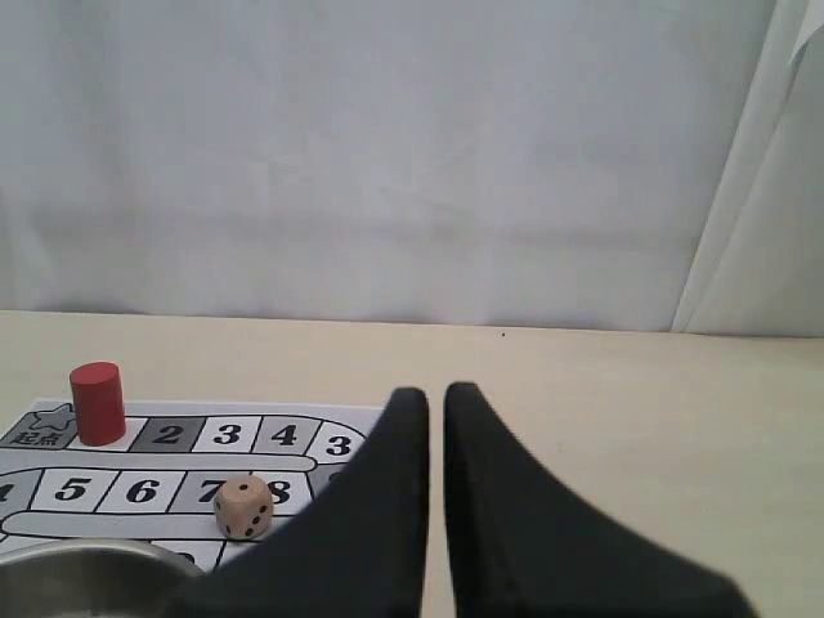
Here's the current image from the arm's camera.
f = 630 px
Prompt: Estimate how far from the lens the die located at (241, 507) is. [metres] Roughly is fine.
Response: 0.40 m

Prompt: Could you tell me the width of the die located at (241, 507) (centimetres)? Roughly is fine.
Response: 4 cm

